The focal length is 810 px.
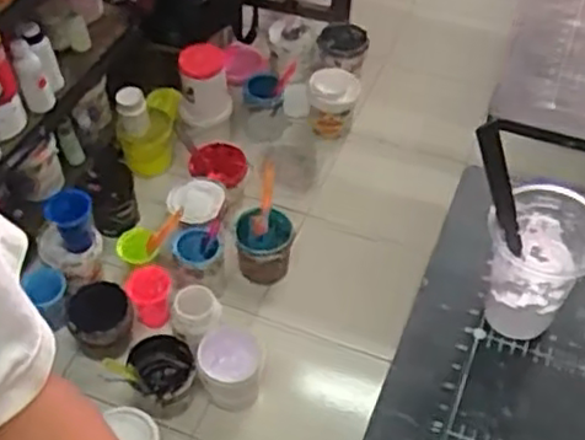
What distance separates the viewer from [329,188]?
1.89m

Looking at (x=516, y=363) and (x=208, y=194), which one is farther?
(x=208, y=194)

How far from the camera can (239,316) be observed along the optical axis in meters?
1.69

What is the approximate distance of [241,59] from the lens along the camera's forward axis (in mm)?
2020

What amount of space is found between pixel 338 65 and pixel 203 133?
0.38 metres

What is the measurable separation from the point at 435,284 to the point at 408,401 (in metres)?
0.12

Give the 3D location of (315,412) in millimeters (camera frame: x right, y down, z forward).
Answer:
(45, 385, 1610)

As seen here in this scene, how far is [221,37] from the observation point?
6.745ft

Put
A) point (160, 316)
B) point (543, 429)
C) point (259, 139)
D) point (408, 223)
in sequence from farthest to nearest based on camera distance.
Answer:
point (259, 139) → point (408, 223) → point (160, 316) → point (543, 429)

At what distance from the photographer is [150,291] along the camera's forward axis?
1.61m

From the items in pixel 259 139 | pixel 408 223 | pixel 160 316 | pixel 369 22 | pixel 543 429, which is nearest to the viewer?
pixel 543 429

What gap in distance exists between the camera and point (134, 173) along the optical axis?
188.6cm

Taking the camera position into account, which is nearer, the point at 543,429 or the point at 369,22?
the point at 543,429

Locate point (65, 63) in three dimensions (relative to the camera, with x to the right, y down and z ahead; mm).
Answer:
(-476, -329, 1688)

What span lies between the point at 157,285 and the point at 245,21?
863mm

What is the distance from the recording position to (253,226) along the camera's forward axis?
1.70m

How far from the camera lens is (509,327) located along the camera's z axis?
69.6 centimetres

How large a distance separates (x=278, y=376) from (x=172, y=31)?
0.86m

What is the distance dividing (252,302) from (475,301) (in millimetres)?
992

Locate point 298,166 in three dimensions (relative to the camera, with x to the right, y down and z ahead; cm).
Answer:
(1.3, -12.7, 192.3)

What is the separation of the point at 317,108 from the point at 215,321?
2.124 ft

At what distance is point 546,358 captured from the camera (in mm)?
687

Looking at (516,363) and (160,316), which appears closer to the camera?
(516,363)
